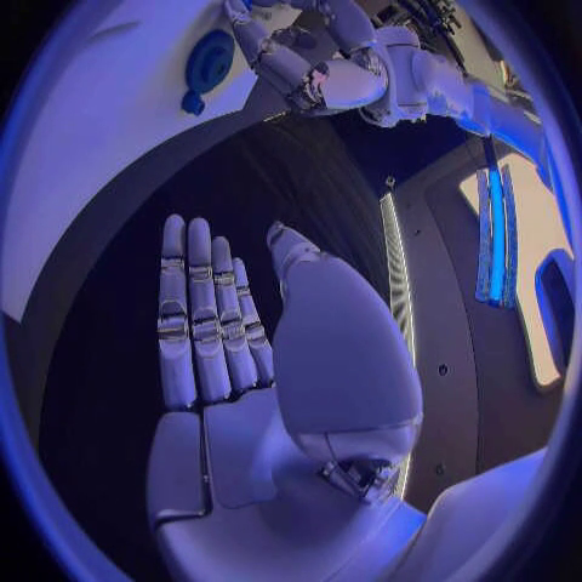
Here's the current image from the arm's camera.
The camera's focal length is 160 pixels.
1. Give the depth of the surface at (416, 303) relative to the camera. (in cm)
151.9 cm
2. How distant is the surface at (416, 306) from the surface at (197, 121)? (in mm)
2119 mm
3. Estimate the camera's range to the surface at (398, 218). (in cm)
213.5 cm
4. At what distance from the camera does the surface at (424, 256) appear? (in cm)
158.6 cm
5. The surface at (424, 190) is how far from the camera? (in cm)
176.7 cm
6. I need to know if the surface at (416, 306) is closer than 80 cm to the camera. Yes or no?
no
